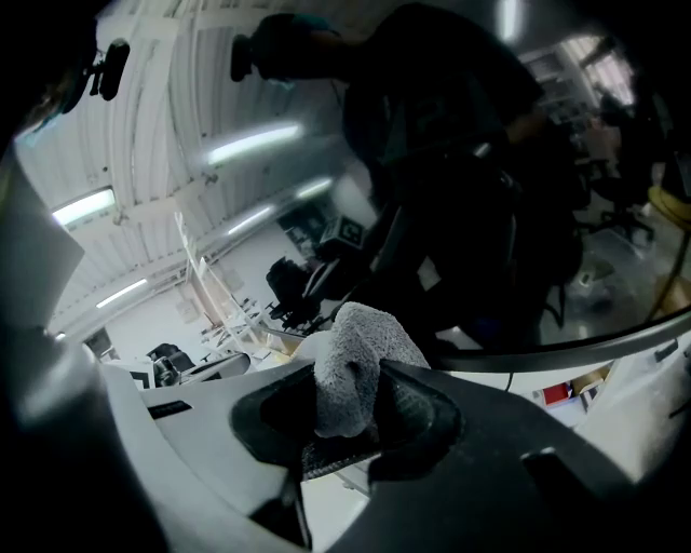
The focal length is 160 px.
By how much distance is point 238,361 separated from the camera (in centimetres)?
18.8

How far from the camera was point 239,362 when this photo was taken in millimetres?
189

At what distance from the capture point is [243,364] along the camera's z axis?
0.634ft
